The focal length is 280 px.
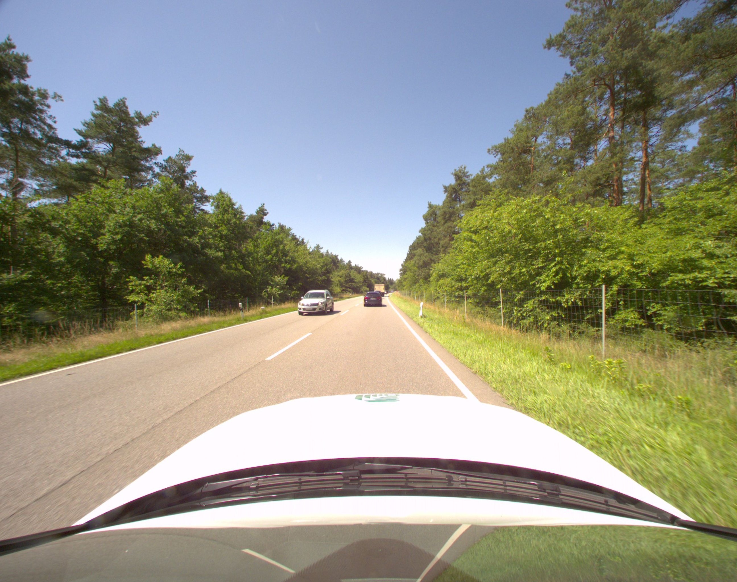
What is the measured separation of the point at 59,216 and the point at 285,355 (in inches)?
727

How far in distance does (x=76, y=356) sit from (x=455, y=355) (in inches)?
350

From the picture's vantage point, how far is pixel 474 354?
5820mm

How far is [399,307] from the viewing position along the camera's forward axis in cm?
2450

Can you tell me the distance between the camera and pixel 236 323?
13360mm

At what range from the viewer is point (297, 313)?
65.6 ft

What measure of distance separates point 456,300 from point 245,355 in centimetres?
2168

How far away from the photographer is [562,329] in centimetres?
1148

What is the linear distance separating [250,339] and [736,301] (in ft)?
45.7

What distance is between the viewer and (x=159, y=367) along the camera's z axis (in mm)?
5681

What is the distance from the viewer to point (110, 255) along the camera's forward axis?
20712 millimetres

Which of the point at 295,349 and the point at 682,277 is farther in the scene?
the point at 682,277

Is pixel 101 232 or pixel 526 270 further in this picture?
pixel 101 232

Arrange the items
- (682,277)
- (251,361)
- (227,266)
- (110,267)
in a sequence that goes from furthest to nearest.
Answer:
(227,266), (110,267), (682,277), (251,361)

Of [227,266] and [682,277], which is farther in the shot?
[227,266]

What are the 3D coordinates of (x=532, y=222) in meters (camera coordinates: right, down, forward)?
(7.28, -3.01, 12.60)

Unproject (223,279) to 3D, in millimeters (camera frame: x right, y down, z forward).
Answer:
(-13637, -890, 24990)

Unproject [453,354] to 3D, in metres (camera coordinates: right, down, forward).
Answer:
(1.86, 1.50, 6.43)

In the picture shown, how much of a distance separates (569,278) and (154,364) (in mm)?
14664

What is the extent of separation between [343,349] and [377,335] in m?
2.59

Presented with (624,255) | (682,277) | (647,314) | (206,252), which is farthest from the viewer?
(206,252)

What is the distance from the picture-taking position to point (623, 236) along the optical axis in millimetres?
10582

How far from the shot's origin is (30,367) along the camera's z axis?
566 centimetres
